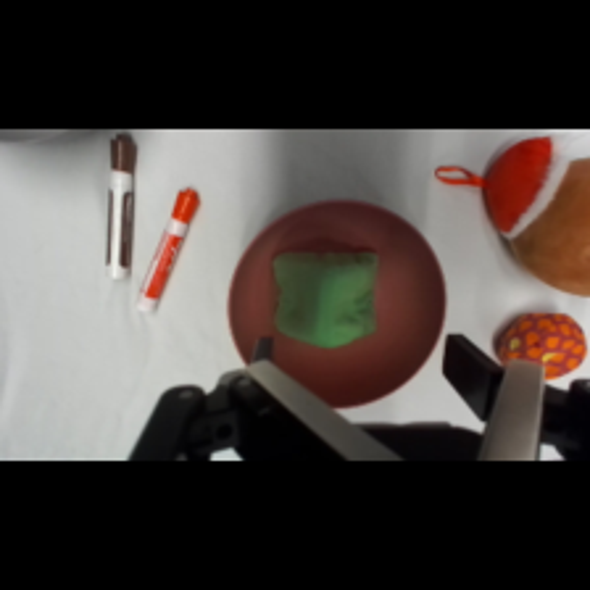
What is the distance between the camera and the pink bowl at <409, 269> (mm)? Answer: 276 mm.
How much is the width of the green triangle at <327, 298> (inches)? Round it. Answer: 3 in.
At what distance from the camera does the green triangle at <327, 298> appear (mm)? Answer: 269 mm.
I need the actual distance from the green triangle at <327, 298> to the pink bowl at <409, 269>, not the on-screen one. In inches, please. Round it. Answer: 3 in.
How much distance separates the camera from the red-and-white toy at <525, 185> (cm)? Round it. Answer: 25 cm.
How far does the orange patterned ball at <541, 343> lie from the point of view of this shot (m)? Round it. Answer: 0.29 m.
